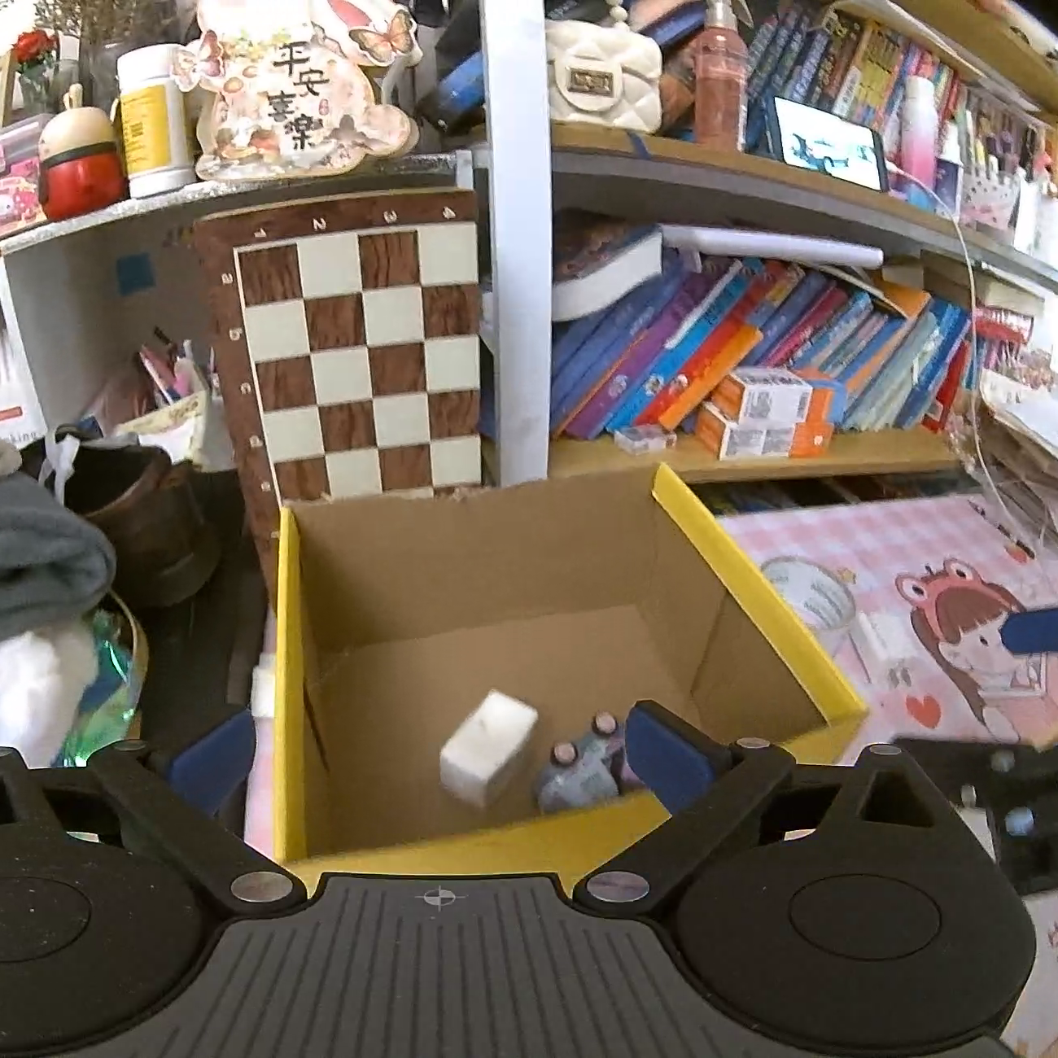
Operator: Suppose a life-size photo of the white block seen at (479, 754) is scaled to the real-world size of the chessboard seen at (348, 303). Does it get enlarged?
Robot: yes
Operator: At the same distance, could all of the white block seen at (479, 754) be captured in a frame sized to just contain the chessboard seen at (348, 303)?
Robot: yes
